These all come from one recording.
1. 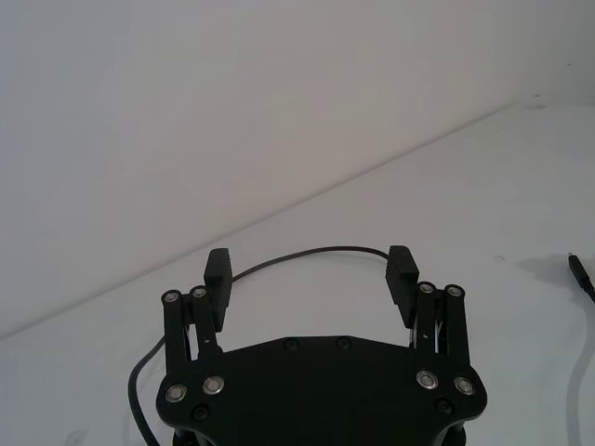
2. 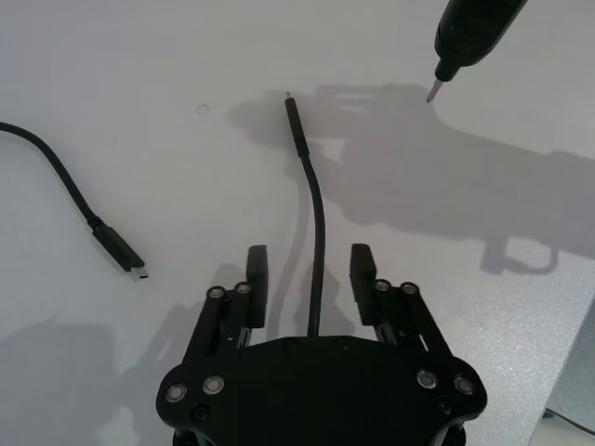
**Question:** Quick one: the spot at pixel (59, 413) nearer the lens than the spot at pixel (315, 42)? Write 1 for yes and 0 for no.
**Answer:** 1

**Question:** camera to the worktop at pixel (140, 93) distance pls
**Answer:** 22.7 centimetres

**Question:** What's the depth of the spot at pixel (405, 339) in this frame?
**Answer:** 13.0 centimetres

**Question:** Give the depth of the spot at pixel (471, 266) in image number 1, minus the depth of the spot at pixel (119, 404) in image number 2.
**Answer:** 17.2 centimetres

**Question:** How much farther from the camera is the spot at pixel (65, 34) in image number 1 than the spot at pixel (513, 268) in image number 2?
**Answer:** 14.4 centimetres

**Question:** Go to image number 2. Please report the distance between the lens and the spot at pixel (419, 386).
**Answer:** 9.8 centimetres

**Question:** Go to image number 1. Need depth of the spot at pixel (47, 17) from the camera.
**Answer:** 33.4 centimetres

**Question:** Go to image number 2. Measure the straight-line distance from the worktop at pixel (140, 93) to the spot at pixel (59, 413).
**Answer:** 18.1 centimetres

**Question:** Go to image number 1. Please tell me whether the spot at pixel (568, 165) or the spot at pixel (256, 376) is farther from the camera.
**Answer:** the spot at pixel (568, 165)

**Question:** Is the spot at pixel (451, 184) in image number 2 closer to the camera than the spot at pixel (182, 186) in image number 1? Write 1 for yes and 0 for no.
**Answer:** 1

